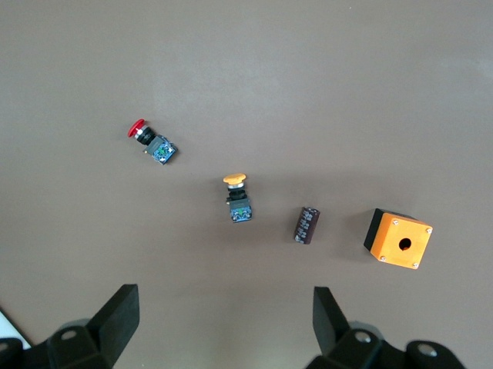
I'm aiming for the red cap: left or right from here?
(A) right
(B) left

B

What is the fingertip distance to the orange box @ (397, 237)?
(A) 0.413 meters
(B) 0.745 meters

A

How far is the red cap from the tool's pointing line, up or down, in the wrist camera image?
(A) up: 0.124 meters
(B) down: 0.124 meters

A

What's the distance to the red cap from the camera position?
(A) 0.483 meters
(B) 1.047 meters

A

